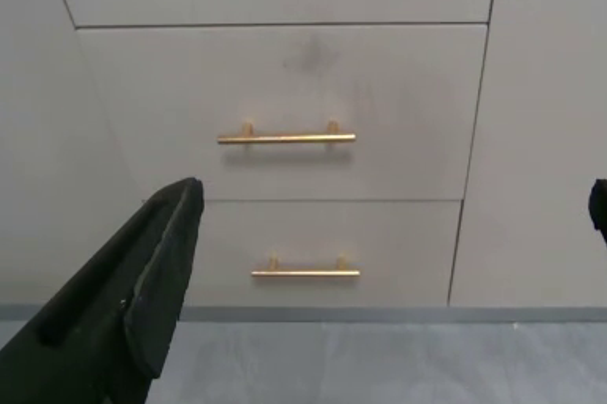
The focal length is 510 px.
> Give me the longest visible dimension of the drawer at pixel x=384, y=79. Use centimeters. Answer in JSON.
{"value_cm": 40.9}
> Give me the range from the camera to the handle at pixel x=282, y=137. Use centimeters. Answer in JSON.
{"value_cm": 57.8}
